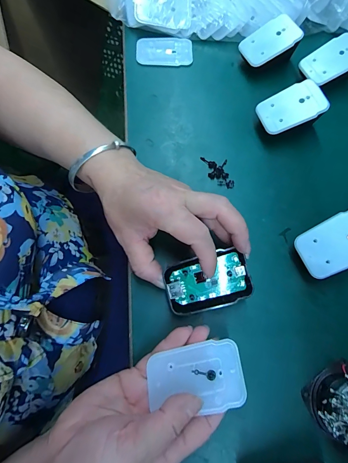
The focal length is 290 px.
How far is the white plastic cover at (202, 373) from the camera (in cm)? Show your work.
Edge pixels: (146, 379), (244, 379)
True span ≈ 7.3 cm
Span in the image = 244 − 146 = 98 px
Distance = focal length × true span / span in the image = 290 × 7.3 / 98 = 21.6 cm
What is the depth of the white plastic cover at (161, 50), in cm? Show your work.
Edge pixels: (135, 52), (192, 52)
True span ≈ 7.4 cm
Span in the image = 192 − 135 = 57 px
Distance = focal length × true span / span in the image = 290 × 7.4 / 57 = 37.6 cm
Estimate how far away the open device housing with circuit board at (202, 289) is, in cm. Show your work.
Edge pixels: (166, 293), (247, 270)
True span ≈ 7.1 cm
Span in the image = √((247 − 166)² + (293 − 270)²) = 84 px
Distance = focal length × true span / span in the image = 290 × 7.1 / 84 = 24.5 cm
